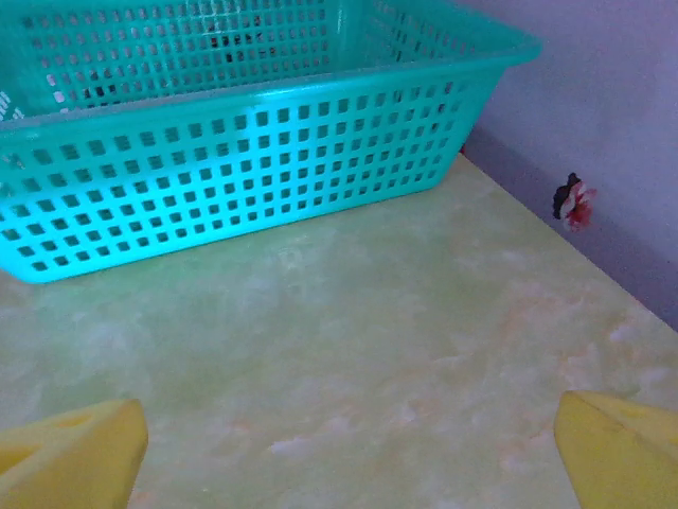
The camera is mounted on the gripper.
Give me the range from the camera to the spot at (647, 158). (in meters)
Around 0.262 m.

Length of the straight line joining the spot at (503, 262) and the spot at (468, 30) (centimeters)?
Around 15.2 cm.

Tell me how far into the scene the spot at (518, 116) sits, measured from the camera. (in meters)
Around 0.352 m.

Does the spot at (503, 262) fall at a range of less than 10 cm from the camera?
Nope.

